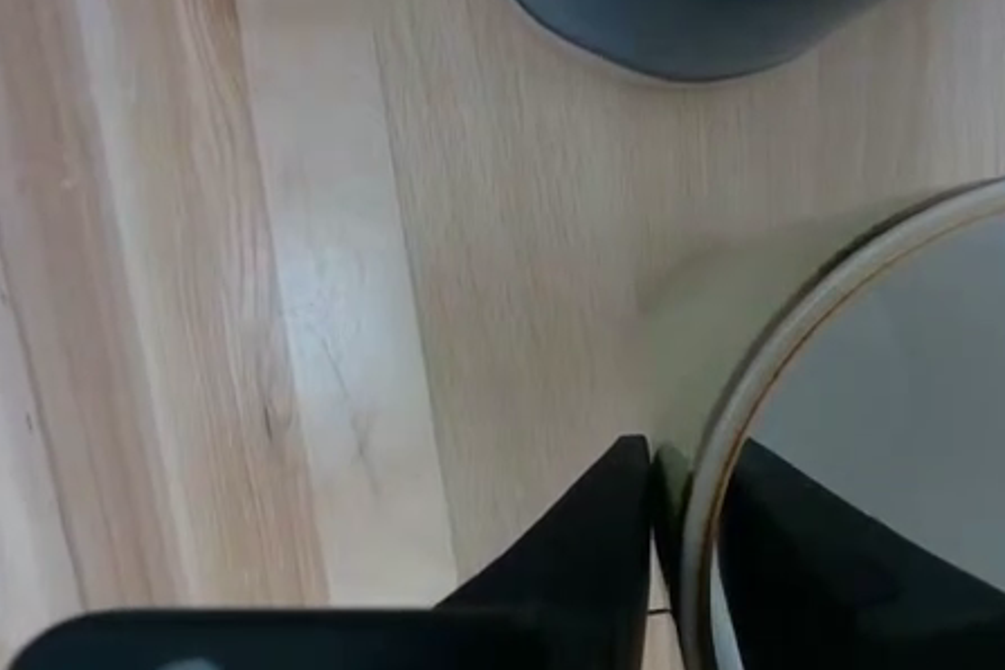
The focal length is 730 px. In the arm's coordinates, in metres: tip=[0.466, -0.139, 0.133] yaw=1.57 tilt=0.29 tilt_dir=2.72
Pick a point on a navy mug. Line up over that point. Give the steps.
Navy mug: at (700, 3)
Going straight down, the gripper lands at: (595, 363)
Gap right in the picture: about 0.008 m
Gap up in the picture: about 0.075 m
Picture right, in the arm's axes = (cos(yaw), sin(yaw)) = (cos(1.57), sin(1.57)) = (0.001, 1.000)
Picture up, in the arm's axes = (-sin(yaw), cos(yaw)) = (-1.000, 0.001)
Move = gap right * picture right + gap up * picture up = 0.008 * (0.001, 1.000) + 0.075 * (-1.000, 0.001) = (-0.075, 0.008) m
Goal = tip + move = (0.466, -0.139) + (-0.075, 0.008) = (0.391, -0.131) m
Length of the move = sqrt((-0.075)^2 + 0.008^2) = 0.075 m
Lined up before the move (within 0.02 m)? 0.075 >= 0.02, so no
